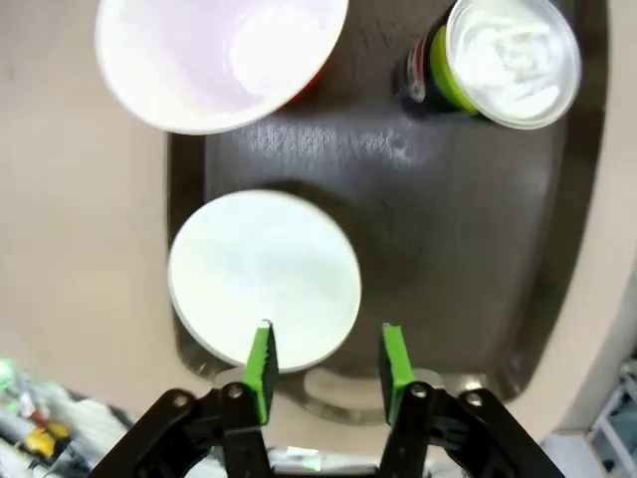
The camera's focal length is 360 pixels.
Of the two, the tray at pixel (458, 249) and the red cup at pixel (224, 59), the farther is the tray.
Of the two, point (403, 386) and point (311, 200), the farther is point (311, 200).
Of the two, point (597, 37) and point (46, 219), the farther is point (46, 219).
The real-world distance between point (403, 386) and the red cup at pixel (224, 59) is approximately twenty-one centimetres.
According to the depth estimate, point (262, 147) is twenty-three centimetres from the camera.
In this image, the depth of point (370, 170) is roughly twenty-three centimetres.
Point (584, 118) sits nineteen centimetres from the camera.
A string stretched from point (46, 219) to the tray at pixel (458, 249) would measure thirty-five centimetres.
